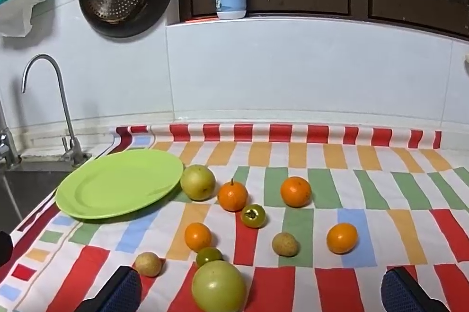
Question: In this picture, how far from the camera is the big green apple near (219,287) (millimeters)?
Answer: It's about 231mm away.

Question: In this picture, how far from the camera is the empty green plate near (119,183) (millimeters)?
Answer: It's about 443mm away.

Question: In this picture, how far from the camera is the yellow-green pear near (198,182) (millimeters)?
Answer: It's about 386mm away.

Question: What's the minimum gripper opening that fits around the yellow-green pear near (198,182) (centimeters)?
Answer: My estimate is 5.0cm.

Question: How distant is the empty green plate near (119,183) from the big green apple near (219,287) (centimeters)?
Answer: Looks like 30.3cm.

